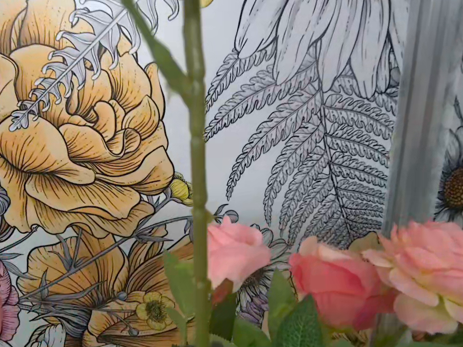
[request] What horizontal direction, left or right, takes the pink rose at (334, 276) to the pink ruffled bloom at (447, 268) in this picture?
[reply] right
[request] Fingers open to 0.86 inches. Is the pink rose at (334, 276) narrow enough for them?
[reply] no
